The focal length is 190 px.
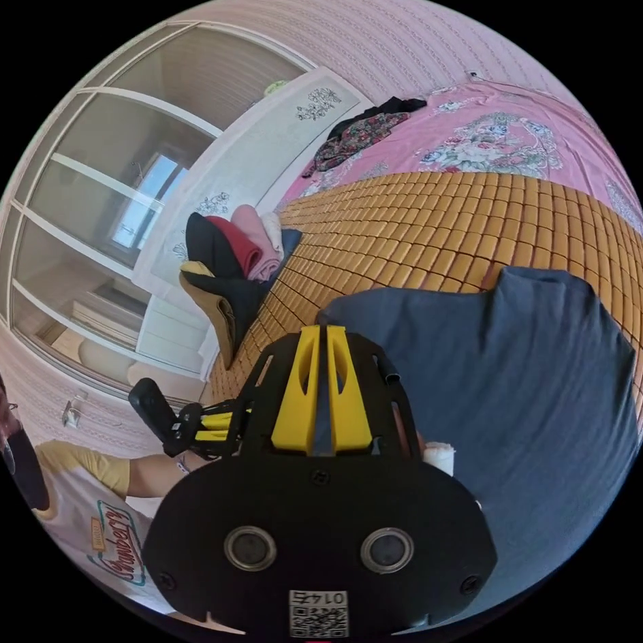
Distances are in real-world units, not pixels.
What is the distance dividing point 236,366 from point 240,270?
23.4 cm

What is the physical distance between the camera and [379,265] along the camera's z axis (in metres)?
0.249

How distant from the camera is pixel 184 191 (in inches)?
24.44

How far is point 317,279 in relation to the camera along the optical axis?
33.8 cm

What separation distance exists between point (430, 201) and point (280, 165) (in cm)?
87.4

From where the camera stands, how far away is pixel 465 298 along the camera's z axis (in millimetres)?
153

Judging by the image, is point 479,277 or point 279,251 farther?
point 279,251

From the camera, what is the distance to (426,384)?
0.496 ft

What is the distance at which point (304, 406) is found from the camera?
0.225ft

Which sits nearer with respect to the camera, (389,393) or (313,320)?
(389,393)

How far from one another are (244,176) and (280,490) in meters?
1.055

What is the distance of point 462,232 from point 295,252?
375mm

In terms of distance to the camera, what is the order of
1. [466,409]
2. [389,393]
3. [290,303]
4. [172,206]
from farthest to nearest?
[172,206]
[290,303]
[466,409]
[389,393]

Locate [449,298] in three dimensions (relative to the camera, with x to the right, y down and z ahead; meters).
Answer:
(0.128, -0.024, 0.165)

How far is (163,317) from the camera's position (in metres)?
0.883

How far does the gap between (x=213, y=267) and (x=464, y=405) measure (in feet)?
1.733

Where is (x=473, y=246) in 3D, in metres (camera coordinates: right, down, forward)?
(0.168, -0.084, 0.163)

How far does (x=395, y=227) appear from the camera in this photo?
0.257 meters

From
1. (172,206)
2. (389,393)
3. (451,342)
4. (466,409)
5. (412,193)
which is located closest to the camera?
(389,393)

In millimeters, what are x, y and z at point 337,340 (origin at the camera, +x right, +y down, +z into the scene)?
(9, 10, 102)

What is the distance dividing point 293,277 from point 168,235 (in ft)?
2.520

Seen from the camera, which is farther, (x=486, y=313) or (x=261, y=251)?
(x=261, y=251)

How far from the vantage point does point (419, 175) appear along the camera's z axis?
26.4 centimetres
